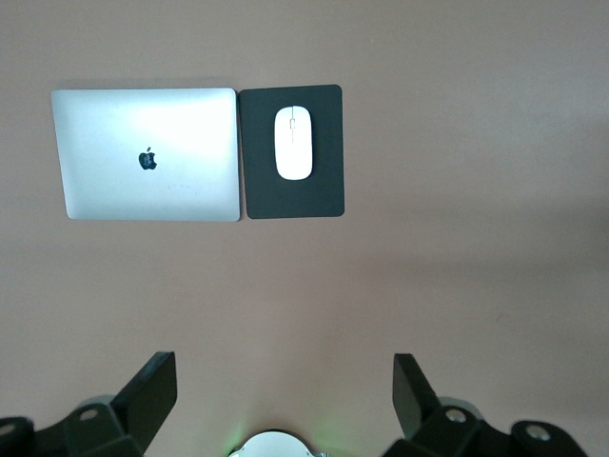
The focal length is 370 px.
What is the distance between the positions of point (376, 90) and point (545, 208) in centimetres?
33.5

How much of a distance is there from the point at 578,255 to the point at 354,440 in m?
0.524

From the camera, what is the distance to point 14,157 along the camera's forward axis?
2.044 ft

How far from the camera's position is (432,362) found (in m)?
0.667

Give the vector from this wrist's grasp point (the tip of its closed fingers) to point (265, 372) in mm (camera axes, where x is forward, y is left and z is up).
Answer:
(524, 67, -200)

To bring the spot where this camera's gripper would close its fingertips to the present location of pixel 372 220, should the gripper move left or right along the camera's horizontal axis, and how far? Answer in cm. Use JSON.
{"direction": "right", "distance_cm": 11.9}

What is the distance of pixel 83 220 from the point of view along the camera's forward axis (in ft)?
2.102

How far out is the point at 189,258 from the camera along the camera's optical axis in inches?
25.46

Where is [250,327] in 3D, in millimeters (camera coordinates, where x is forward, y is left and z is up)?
(670, 103, -171)

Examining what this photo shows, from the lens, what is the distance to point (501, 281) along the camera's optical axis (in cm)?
62.8

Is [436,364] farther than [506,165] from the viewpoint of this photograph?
Yes

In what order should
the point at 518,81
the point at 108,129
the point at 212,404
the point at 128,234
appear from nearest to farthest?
the point at 518,81 → the point at 108,129 → the point at 128,234 → the point at 212,404

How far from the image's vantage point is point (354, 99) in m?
0.575

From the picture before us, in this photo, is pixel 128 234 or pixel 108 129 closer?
pixel 108 129

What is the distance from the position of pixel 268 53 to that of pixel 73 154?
1.201 ft

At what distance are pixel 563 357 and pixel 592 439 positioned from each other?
0.594 ft

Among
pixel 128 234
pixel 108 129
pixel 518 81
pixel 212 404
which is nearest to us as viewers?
pixel 518 81

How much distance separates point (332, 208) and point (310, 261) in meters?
0.100

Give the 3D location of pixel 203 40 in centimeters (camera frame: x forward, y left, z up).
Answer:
(56.8, 16.2, 29.8)

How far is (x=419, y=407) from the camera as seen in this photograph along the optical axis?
115 millimetres

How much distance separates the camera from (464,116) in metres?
0.572

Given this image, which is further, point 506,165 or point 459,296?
point 459,296

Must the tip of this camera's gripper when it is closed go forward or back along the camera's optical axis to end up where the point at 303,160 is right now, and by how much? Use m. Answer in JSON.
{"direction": "forward", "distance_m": 0.430}

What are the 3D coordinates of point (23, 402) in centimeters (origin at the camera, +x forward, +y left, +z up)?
(73.1, 56.7, -33.8)

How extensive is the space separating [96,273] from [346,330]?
46.3cm

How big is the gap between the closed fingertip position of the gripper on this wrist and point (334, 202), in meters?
0.465

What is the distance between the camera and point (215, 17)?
559 mm
